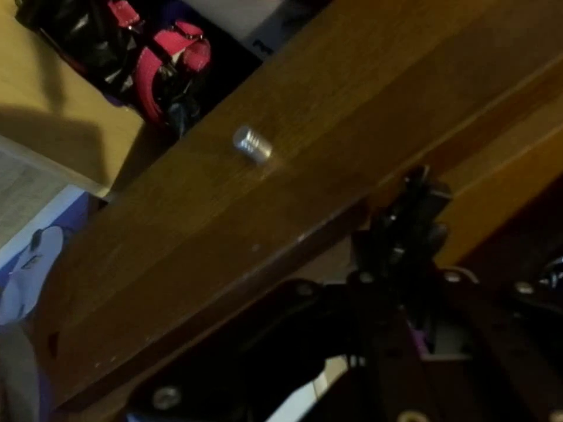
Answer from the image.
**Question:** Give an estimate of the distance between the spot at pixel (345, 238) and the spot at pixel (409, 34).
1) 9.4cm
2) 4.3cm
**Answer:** 1

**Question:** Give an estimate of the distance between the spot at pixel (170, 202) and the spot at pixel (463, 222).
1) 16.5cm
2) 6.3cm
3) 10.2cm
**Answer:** 1

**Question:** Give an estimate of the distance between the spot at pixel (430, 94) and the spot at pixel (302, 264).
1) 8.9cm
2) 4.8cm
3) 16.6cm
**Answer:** 1

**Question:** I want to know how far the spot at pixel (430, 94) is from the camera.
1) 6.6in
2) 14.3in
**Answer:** 1

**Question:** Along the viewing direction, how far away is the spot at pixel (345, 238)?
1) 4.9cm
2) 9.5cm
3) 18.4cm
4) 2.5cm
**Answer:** 3

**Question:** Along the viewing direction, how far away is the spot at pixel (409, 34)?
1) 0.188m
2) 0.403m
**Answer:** 1

